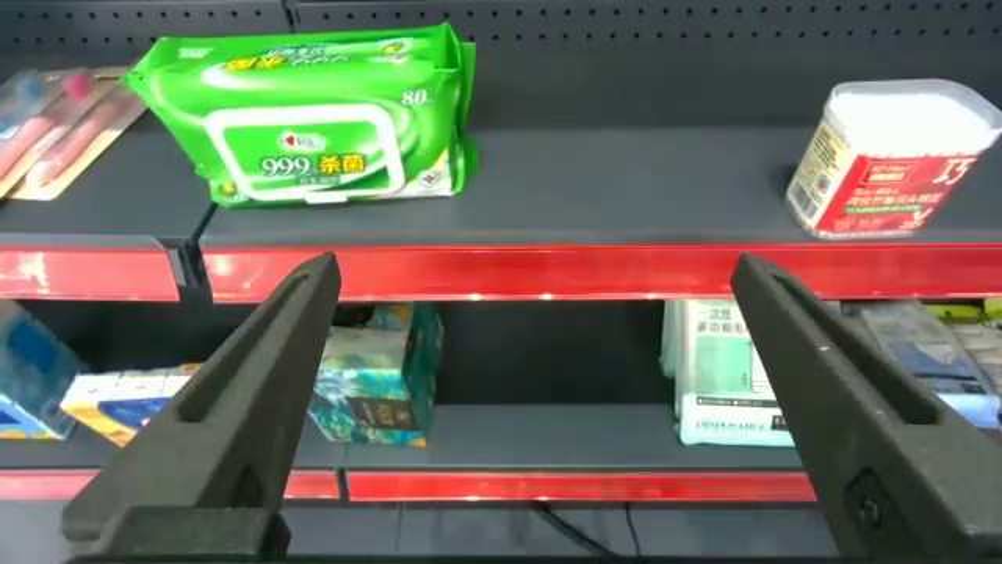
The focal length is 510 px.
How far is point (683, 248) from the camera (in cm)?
34.0
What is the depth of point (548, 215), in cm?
35.6
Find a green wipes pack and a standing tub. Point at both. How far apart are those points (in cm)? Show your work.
Green wipes pack: pixel (307, 118), depth ≈ 31.0 cm
Standing tub: pixel (894, 157), depth ≈ 29.1 cm
Difference across the image ≈ 34.4 cm
Depth difference = 31.0 − 29.1 = 1.9 cm
Straight-line distance = √(difference across the image² + depth difference²) = √(34.4² + 1.9²) = 34.5 cm
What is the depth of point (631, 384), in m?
0.724
